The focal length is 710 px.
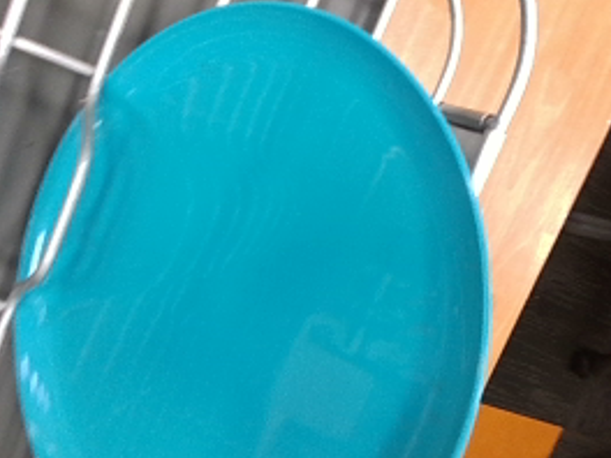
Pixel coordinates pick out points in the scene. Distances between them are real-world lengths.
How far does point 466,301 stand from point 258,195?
77 mm

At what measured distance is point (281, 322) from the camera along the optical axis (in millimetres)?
206

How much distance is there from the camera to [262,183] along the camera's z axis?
214mm

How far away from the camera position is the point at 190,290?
0.23m

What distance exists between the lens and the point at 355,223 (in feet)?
0.63

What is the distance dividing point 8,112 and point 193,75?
0.248 ft

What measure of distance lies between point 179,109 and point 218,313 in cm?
6.7

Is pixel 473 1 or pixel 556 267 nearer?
pixel 473 1

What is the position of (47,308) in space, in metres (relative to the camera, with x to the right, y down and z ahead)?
(-0.092, 0.028, 0.254)

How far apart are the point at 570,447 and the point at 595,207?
568 millimetres

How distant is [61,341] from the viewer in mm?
252

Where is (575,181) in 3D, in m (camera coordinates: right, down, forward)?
(0.157, -0.028, 0.413)

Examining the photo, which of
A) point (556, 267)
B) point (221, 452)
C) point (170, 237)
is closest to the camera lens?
point (221, 452)

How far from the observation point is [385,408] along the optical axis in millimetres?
180

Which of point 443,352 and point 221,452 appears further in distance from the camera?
point 221,452

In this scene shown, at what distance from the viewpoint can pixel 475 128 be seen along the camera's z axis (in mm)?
239

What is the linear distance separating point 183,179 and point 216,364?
61mm

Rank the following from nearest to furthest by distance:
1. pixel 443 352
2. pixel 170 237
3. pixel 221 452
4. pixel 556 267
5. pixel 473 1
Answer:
pixel 443 352 → pixel 221 452 → pixel 170 237 → pixel 473 1 → pixel 556 267

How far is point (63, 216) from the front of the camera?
218 millimetres

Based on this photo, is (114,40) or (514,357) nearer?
(114,40)

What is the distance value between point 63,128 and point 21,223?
3.9 centimetres

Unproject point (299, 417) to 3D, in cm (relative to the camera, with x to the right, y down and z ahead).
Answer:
(-0.2, 5.2, 19.7)

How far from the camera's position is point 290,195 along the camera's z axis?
0.680 feet
